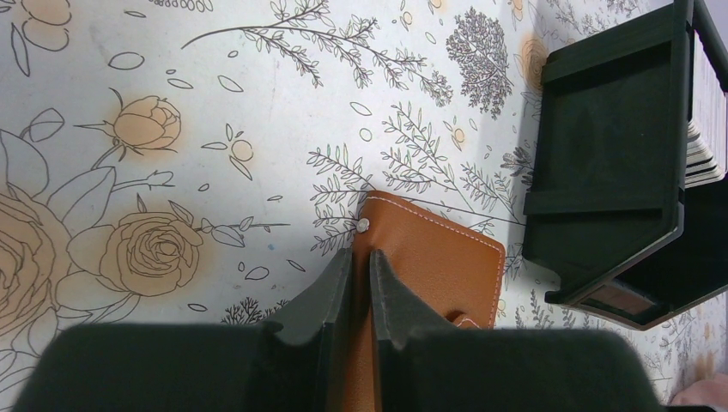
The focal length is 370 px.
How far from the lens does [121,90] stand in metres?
0.110

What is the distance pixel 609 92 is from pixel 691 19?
4.5cm

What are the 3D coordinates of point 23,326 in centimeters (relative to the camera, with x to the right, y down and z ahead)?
(-9.0, 3.0, 9.6)

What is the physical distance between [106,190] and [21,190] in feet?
0.059

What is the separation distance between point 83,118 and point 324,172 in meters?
0.079

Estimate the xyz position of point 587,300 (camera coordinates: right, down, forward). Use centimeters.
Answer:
(12.0, 4.9, 19.8)

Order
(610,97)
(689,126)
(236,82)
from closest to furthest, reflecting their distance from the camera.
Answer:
(236,82), (689,126), (610,97)

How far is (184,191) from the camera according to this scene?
11.9 cm

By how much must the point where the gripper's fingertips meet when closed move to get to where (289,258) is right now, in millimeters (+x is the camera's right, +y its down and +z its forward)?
(-26, 0, -10)

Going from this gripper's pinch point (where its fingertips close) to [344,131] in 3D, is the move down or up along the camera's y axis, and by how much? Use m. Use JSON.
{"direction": "up", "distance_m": 0.052}

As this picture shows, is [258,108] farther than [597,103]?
No

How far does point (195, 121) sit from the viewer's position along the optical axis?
12.1cm

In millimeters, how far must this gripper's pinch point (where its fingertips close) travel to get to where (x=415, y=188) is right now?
48

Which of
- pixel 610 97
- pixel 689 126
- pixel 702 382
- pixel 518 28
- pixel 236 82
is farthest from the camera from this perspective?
pixel 702 382

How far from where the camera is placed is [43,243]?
0.323ft

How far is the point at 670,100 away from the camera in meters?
0.176

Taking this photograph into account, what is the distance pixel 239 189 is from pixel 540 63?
22.1cm

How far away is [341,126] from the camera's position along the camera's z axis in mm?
154

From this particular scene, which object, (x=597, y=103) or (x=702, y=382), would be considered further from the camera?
(x=702, y=382)

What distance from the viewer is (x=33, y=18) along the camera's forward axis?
0.099 metres

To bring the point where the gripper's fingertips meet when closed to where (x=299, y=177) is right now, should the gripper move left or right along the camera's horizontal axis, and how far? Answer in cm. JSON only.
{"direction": "left", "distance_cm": 2.3}

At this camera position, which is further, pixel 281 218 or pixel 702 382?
pixel 702 382

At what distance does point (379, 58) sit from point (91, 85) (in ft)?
0.363

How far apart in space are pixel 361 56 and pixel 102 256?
0.404 ft

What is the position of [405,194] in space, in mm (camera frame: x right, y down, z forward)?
(19, -7, 174)

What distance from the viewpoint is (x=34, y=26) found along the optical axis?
99mm

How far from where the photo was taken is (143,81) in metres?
0.113
